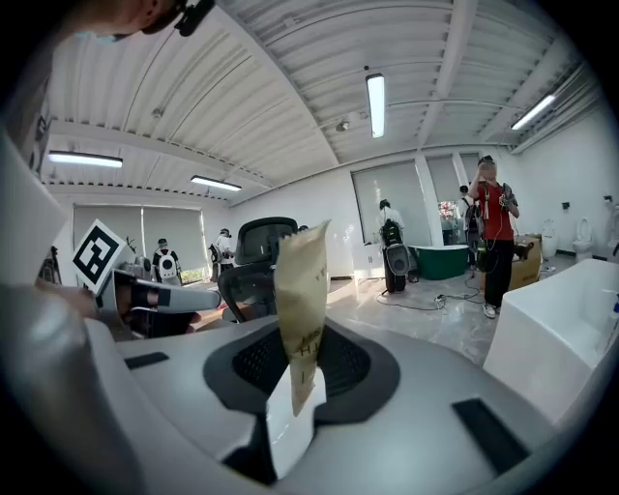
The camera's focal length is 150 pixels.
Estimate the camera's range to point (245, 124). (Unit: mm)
1691
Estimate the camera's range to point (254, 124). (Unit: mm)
1743
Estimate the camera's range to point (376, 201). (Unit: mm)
3112
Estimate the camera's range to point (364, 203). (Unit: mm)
3221
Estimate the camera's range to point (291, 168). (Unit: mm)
3341
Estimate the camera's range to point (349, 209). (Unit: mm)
3280
